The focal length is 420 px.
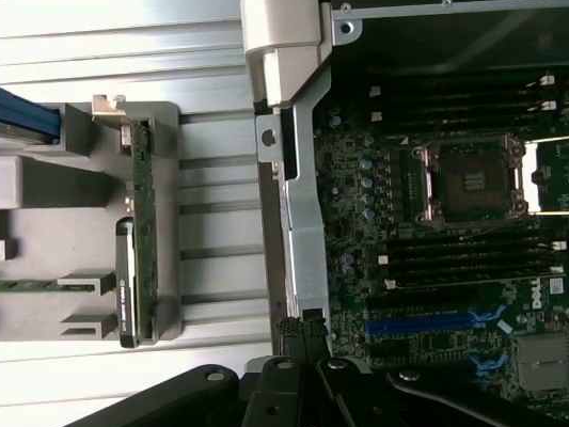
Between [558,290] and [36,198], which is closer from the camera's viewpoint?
[36,198]

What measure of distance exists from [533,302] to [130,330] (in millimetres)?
329

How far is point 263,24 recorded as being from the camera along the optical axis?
0.20 metres

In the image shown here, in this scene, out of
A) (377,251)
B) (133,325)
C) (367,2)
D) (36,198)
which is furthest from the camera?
(377,251)

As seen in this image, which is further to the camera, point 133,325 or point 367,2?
point 133,325

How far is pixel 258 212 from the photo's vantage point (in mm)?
370

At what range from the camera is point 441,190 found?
354mm

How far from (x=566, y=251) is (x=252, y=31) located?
12.78 inches

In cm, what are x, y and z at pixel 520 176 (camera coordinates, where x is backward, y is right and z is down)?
(-35.1, 19.7, -3.1)

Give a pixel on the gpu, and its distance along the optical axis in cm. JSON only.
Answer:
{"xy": [142, 235], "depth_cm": 30.1}

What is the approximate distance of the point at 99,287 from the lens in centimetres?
33.9

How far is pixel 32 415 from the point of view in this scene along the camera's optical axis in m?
0.37

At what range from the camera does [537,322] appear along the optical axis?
14.31 inches

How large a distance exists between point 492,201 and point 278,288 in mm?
196

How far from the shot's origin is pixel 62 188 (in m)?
0.27

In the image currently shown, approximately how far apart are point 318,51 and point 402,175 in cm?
17.8

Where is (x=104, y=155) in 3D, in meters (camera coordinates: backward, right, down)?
(-0.361, -0.157, -0.051)

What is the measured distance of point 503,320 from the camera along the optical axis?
0.36 metres
